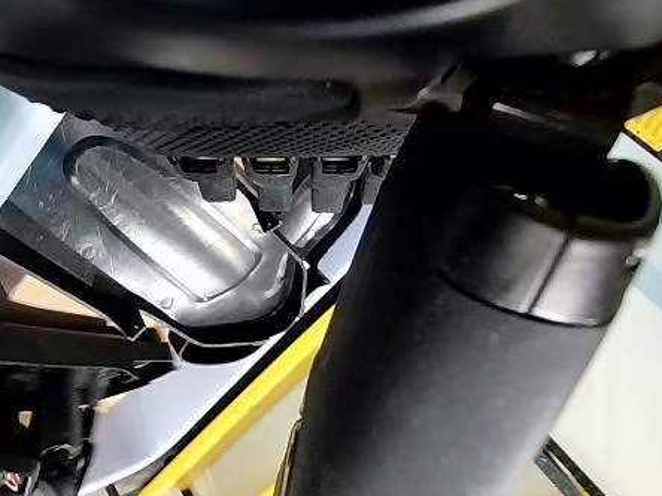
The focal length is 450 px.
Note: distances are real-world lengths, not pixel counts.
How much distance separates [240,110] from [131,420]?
1.988 feet

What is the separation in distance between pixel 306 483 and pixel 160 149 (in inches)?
2.74

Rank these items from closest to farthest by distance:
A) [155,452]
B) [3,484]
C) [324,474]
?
[324,474]
[3,484]
[155,452]

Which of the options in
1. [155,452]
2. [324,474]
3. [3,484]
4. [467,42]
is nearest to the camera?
[467,42]

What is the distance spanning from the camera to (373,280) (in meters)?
0.068

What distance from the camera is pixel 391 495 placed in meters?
0.072

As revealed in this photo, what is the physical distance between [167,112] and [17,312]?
367 mm

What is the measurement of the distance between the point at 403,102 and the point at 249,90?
0.020m

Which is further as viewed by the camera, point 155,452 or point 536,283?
point 155,452

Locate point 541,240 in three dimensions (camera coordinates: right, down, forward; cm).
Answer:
(2.5, -0.1, 5.4)

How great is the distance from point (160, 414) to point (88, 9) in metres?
0.597

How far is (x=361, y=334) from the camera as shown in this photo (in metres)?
0.068

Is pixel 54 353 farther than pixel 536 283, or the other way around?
pixel 54 353

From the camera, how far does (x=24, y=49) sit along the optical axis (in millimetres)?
53

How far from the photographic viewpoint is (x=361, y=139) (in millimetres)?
81

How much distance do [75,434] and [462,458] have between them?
407 millimetres

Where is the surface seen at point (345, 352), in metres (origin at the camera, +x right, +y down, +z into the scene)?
(0.002, 0.017, 0.072)

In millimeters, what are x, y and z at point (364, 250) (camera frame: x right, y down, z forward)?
(5, 1, 73)

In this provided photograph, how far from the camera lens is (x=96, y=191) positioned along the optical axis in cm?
30.5

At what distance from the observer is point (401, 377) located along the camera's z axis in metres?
0.065

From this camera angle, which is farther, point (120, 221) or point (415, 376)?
point (120, 221)

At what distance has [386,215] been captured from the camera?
0.067 meters

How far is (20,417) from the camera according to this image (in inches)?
14.22
